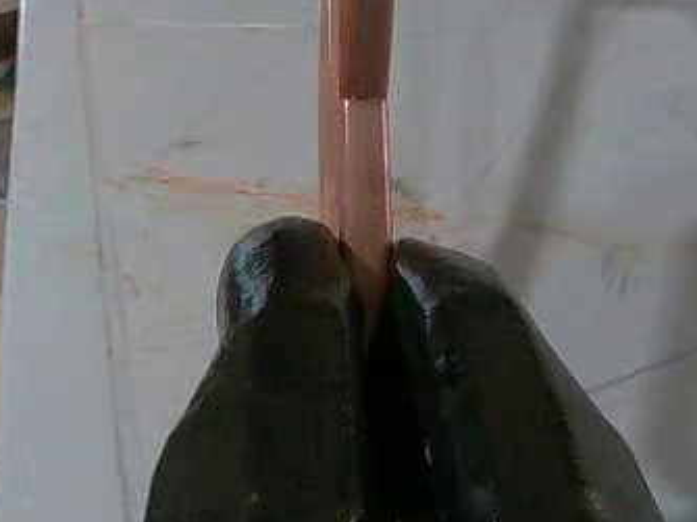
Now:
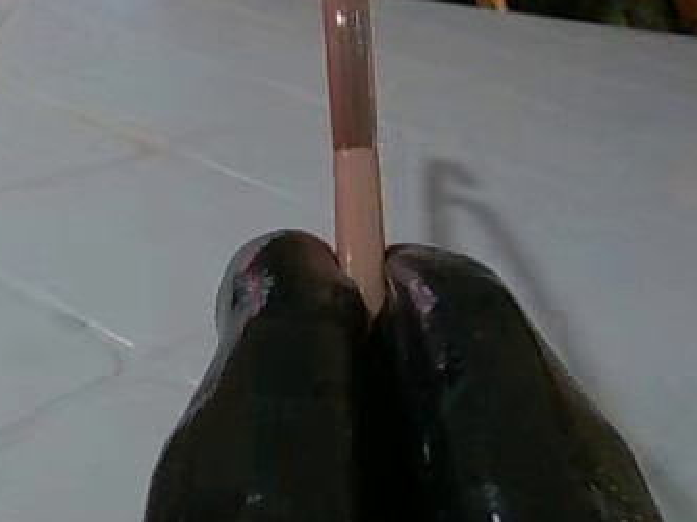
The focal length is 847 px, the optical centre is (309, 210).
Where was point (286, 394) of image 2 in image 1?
on the gripper
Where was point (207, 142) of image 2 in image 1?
out of view
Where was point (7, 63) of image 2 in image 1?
out of view
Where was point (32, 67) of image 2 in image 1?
out of view
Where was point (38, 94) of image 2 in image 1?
out of view
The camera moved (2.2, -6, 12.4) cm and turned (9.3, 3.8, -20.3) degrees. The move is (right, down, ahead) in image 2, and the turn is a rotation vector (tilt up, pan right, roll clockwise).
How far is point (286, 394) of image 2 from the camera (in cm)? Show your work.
In image 1: it moves with the camera, so can't triangulate
Depth: about 6.5 cm
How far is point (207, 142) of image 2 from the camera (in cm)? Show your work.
In image 1: out of view, so can't triangulate
Depth: about 36.3 cm
